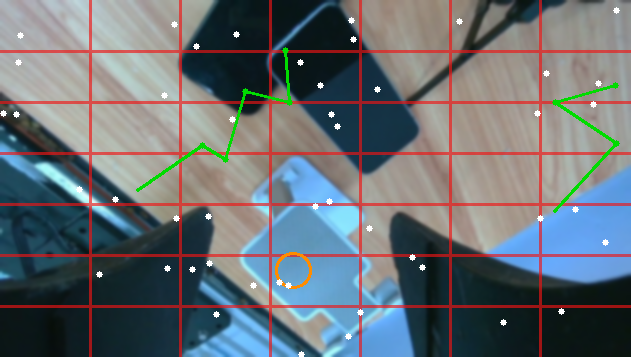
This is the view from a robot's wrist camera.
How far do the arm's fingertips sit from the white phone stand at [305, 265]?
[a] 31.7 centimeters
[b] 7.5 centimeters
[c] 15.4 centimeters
b
